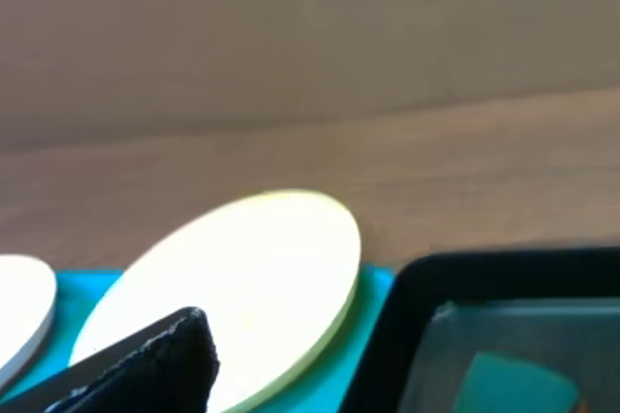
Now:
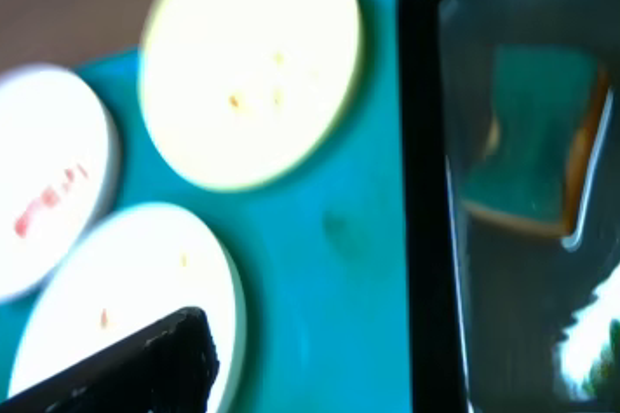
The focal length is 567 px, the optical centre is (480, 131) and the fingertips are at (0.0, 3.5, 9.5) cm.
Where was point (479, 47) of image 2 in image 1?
[459, 351]
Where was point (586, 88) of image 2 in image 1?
out of view
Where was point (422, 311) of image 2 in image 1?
out of view
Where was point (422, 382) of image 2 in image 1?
out of view
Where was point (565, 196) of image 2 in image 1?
out of view
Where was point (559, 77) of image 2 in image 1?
[535, 396]
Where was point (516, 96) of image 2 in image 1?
out of view
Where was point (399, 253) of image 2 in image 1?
out of view
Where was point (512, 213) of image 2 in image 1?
out of view
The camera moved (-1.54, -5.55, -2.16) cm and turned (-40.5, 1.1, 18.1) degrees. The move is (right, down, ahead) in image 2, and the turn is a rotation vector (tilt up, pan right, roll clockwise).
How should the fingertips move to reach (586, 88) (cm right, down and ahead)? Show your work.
Same point in image 1: out of view, so can't triangulate
Depth by eye ≈ 28.5 cm
Right of the camera = (x - centre x) × depth / focal length = (586 - 480) × 28.5 / 567 = 5.3 cm
Down from the camera = (y - centre y) × depth / focal length = (88 - 131) × 28.5 / 567 = -2.2 cm
From the fingertips = (right, down, depth) - fingertips = (5.3, -2.2, 28.5) - (0.0, 3.5, 9.5) = (5.3, -5.7, 19.0) cm
Between the fingers? no
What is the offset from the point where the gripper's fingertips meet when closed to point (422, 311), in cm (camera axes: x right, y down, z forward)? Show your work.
Same point in image 1: out of view, so can't triangulate
Depth by eye ≈ 30.1 cm
Right of the camera = (x - centre x) × depth / focal length = (422 - 480) × 30.1 / 567 = -3.1 cm
Down from the camera = (y - centre y) × depth / focal length = (311 - 131) × 30.1 / 567 = 9.6 cm
From the fingertips = (right, down, depth) - fingertips = (-3.1, 9.6, 30.1) - (0.0, 3.5, 9.5) = (-3.1, 6.1, 20.6) cm
Between the fingers? no
